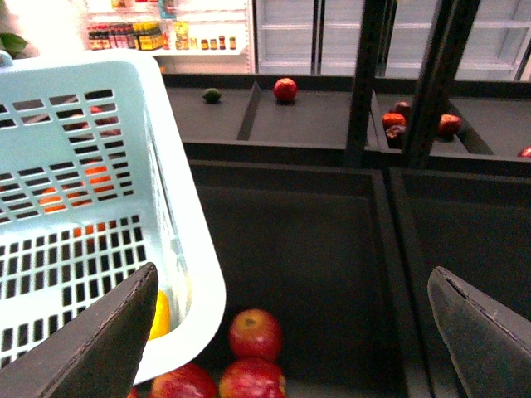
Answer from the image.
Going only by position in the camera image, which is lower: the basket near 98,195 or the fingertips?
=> The fingertips.
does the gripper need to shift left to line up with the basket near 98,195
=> Yes.
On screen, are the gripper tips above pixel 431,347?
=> Yes.
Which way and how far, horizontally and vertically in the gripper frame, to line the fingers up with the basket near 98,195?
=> Left by 21.0 cm; down by 12.0 cm.
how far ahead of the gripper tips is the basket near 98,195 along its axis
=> 27.0 cm.
